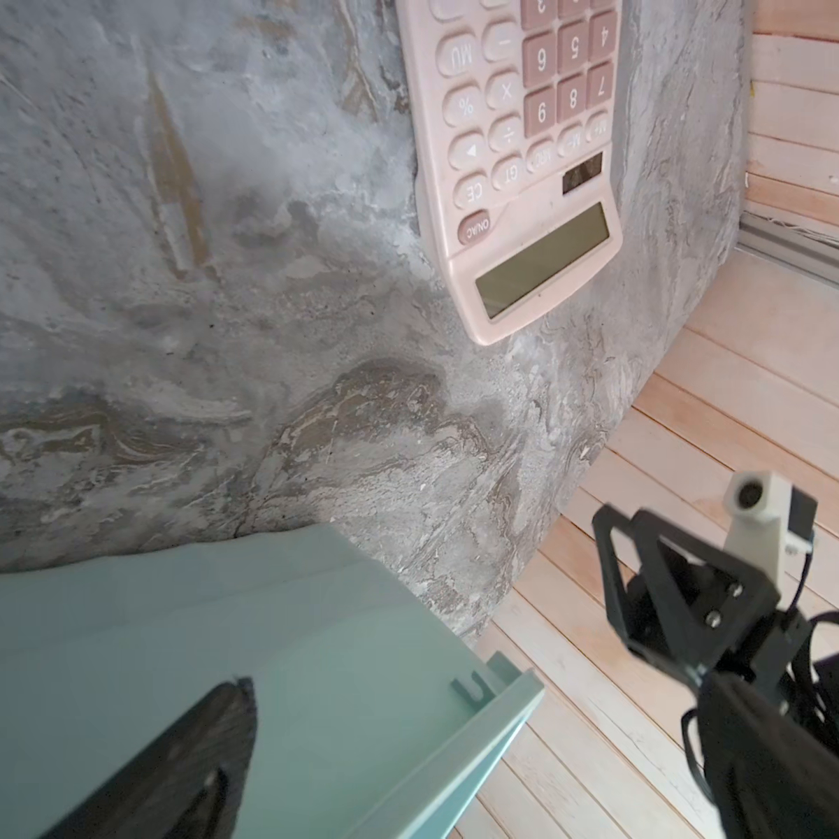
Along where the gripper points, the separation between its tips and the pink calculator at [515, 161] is 16.7 cm.
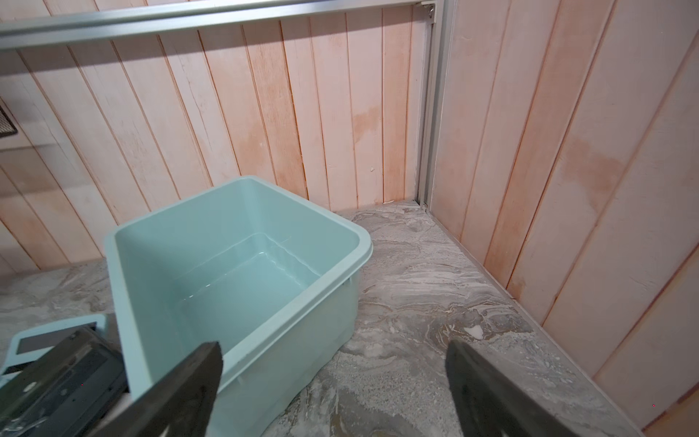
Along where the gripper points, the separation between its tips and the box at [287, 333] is 7.3 cm.
